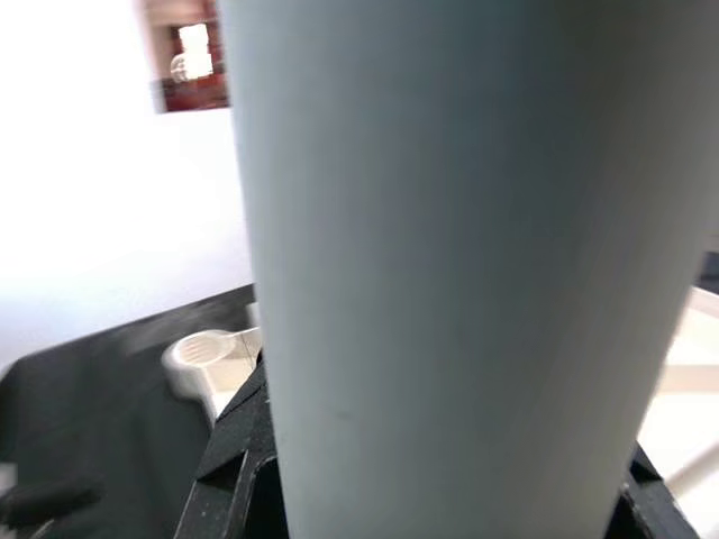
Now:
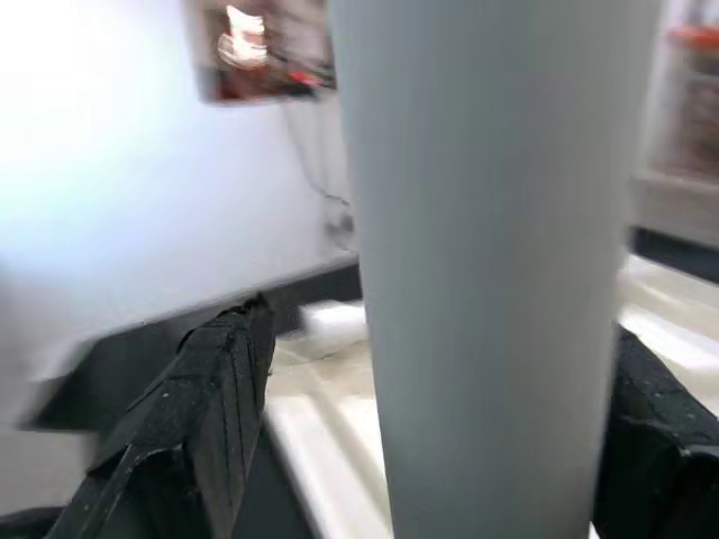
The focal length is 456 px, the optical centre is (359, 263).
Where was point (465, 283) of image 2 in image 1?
out of view
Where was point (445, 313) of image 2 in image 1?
out of view
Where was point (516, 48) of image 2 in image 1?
out of view
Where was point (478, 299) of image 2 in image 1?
out of view
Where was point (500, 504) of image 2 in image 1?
out of view
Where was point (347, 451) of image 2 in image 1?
hidden
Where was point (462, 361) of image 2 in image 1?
out of view
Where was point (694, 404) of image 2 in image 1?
on the gripper
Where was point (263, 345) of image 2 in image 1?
on the gripper
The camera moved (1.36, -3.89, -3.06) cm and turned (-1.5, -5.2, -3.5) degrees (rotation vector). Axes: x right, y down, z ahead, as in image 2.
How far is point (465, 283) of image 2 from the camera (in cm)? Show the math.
Match in image 1: out of view, so can't triangulate
Depth by eye ≈ 5.6 cm
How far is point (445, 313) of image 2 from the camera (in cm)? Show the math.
Match in image 1: out of view, so can't triangulate
Depth by eye ≈ 5.8 cm
